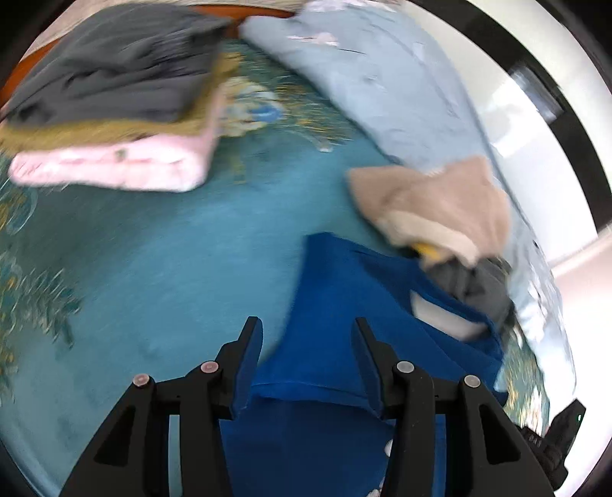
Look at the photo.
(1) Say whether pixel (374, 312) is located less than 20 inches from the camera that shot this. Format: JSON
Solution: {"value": true}
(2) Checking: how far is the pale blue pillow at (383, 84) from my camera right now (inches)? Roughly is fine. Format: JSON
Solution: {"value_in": 17}
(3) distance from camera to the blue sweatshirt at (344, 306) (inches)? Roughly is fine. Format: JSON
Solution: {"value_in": 8}
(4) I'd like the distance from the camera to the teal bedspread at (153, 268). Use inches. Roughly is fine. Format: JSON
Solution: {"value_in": 7}
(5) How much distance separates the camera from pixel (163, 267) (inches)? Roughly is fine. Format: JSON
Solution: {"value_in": 7}
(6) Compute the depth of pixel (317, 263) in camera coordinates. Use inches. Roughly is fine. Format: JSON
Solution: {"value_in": 9}
